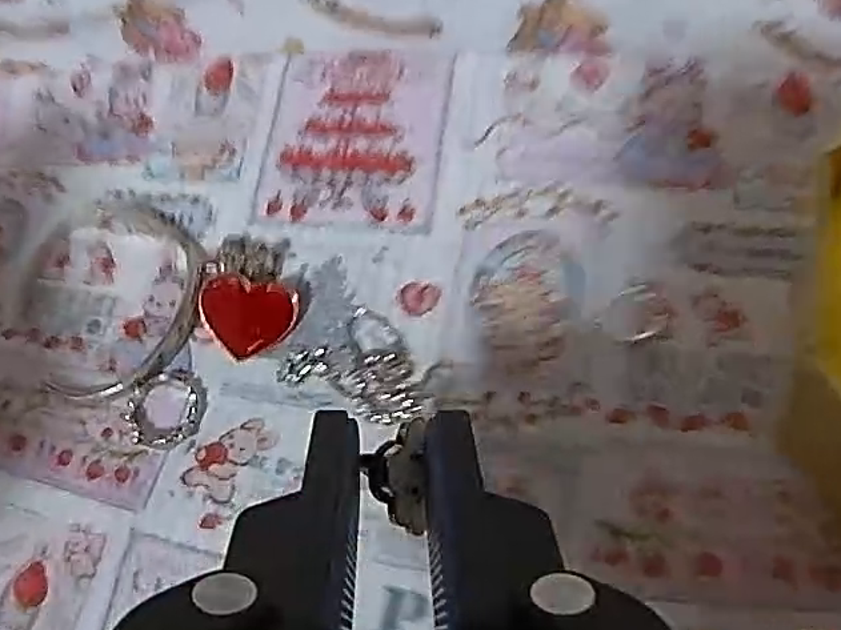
> After mirroring the image top-to-bottom, is the red heart pendant on the left or right side?
A: left B: right
A
> Poking the red heart pendant so it moves toward the image's vertical centre line: left or right side?
A: left B: right
A
